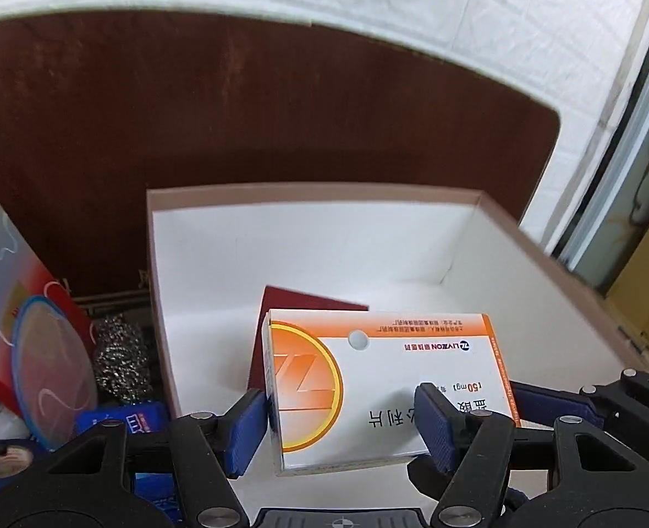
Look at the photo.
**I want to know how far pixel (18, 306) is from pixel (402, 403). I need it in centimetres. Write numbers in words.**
twenty-two centimetres

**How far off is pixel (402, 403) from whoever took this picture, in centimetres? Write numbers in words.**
fifteen centimetres

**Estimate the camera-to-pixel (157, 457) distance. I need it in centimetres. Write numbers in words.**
nine centimetres

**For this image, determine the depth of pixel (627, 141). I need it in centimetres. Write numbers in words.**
sixty-two centimetres

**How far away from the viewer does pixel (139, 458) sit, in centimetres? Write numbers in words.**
nine centimetres

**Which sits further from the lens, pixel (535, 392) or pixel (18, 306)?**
pixel (18, 306)

